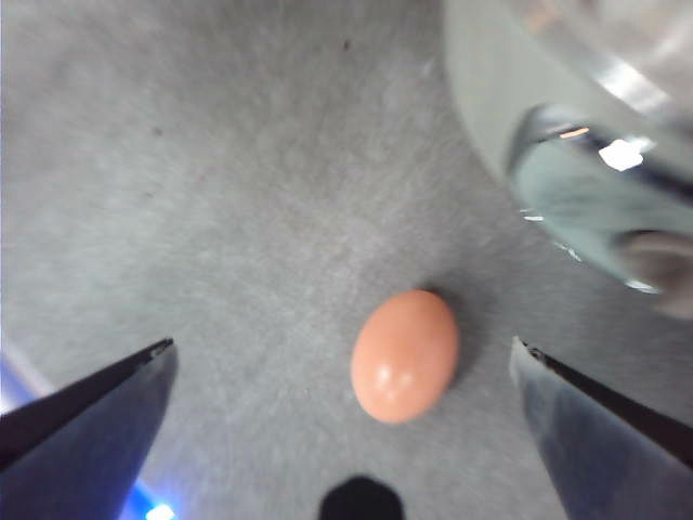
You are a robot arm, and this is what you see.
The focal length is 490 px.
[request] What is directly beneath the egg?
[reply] The grey surface
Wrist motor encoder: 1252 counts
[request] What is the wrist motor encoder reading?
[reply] The wrist motor encoder reads 1252 counts.
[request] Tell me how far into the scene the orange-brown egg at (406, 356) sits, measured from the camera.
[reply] around 20.4 centimetres
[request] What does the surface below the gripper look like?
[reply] Plain grey, with a few dark specks
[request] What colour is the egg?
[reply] The egg is orange-brown.
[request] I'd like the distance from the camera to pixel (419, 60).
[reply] around 26.5 centimetres
